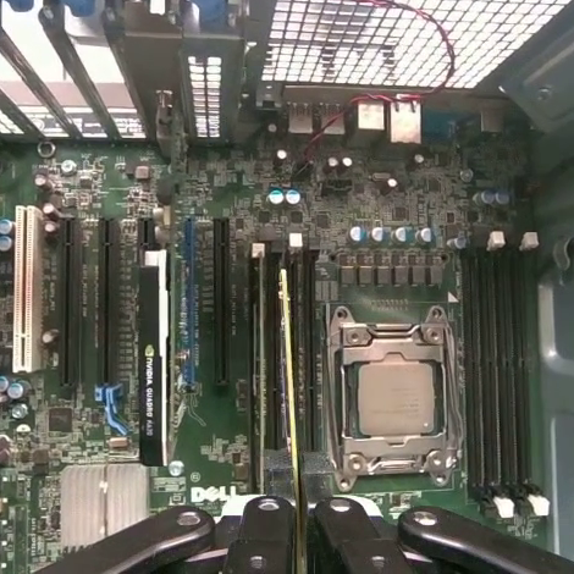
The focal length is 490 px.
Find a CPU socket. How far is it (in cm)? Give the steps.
Pixel: (392, 414)
Edges: (388, 323), (396, 472)
Apparent size = sqrt((396 - 388)^2 + (472 - 323)^2) = 149 px
True size: about 8.3 cm
Distance = focal length * true size / apparent size = 490 * 8.3 / 149 = 27.3 cm
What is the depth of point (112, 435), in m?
0.259
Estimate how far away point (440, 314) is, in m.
0.280
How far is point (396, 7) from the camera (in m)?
0.176
